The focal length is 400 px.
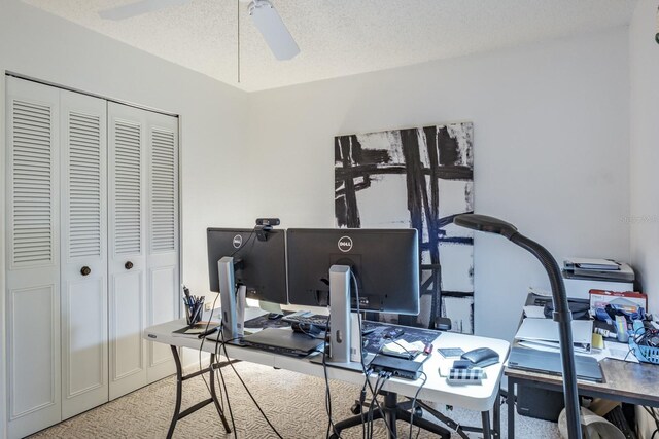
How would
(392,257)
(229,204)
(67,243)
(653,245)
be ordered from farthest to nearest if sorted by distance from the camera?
1. (229,204)
2. (67,243)
3. (653,245)
4. (392,257)

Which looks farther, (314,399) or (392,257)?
(314,399)

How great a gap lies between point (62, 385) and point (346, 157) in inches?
103

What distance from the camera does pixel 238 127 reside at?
12.8ft

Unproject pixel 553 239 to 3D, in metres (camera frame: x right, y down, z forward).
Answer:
(1.54, 0.13, 2.77)

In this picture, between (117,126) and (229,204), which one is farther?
(229,204)

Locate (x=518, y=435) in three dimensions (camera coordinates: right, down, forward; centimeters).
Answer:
(112, 128, 237)

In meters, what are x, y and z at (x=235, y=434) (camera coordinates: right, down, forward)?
(-0.55, 1.27, 2.36)

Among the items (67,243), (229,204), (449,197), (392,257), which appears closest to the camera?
(392,257)

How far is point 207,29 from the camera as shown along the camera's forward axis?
8.64 feet

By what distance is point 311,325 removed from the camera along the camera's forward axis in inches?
77.2

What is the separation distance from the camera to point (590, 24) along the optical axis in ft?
8.39

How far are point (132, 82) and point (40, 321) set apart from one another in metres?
1.73

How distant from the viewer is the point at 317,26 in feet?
8.48

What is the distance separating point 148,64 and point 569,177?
3154 mm

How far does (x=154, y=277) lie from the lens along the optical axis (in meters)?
3.13

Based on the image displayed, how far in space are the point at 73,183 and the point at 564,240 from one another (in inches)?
130

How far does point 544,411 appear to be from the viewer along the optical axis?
252 cm

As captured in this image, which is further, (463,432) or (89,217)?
(89,217)

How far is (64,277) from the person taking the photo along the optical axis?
257cm

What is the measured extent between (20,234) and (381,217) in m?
2.45

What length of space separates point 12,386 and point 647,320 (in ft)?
11.1

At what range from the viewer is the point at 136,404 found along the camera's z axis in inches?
109
